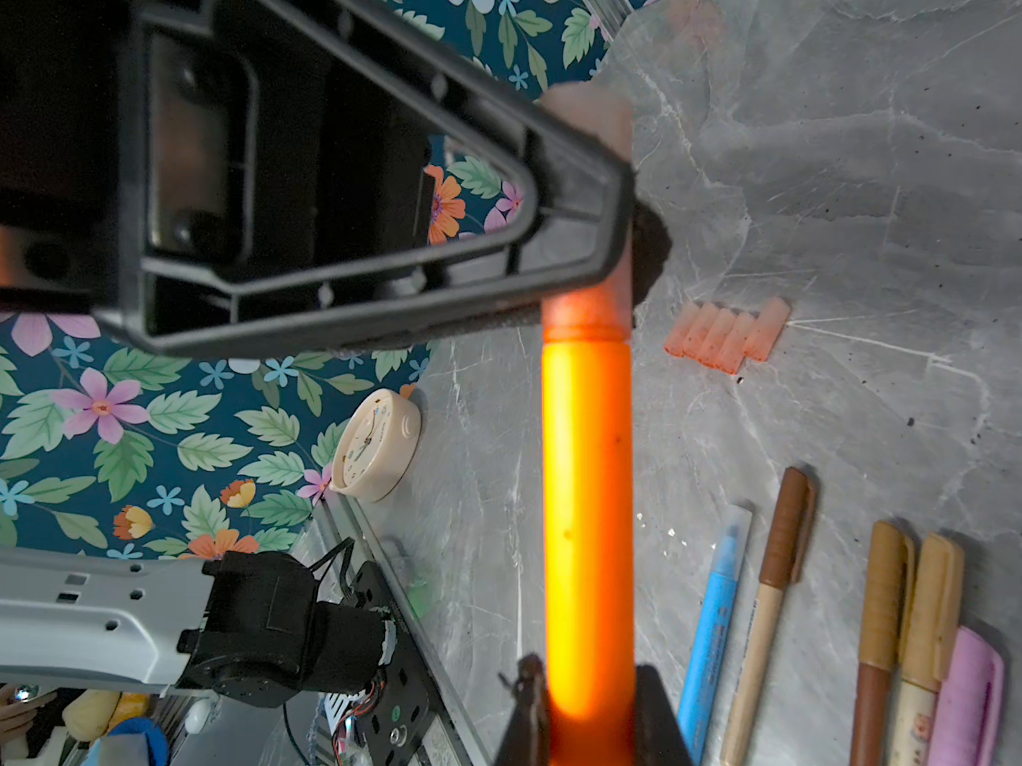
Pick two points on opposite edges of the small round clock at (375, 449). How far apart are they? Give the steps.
Physical size ≈ 11.6 cm
Edges: (352, 497), (402, 396)
Size in pixels = sqrt((402 - 352)^2 + (497 - 396)^2) = 113 px
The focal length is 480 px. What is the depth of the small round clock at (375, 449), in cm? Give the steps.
Distance = focal length * physical size / size in pixels = 480 * 11.6 / 113 = 49.3 cm
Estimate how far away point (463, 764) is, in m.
0.317
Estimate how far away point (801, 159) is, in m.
0.325
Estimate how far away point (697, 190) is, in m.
0.380
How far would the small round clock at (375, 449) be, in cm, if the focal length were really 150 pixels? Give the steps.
Distance = focal length * physical size / size in pixels = 150 * 11.6 / 113 = 15.4 cm
